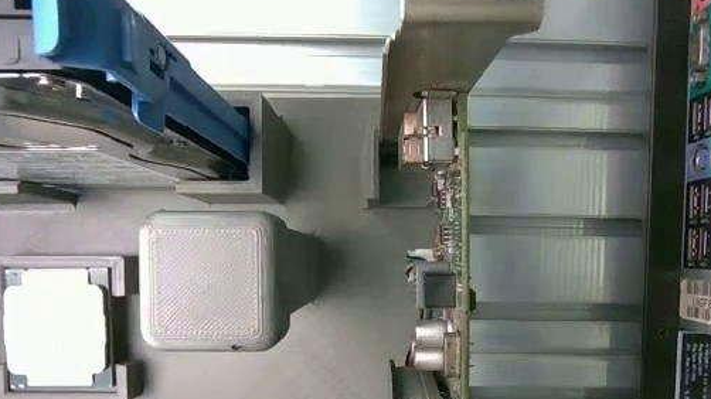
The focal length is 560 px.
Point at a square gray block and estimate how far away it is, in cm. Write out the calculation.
Position in the image: (208, 280)
Opposite edges: (232, 211), (232, 350)
Size in pixels = 350 - 211 = 139 px
Real size ≈ 2.8 cm
Distance from the camera = focal length × real size / size in pixels = 560 × 2.8 / 139 = 11.3 cm
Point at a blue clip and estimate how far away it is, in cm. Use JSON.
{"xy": [138, 54], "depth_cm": 11.1}
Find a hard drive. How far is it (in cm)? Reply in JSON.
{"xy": [53, 132], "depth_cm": 12.8}
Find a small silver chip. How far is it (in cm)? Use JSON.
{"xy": [55, 330], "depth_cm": 23.6}
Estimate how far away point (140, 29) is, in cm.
11.4
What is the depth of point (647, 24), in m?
0.250
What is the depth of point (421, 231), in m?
0.252
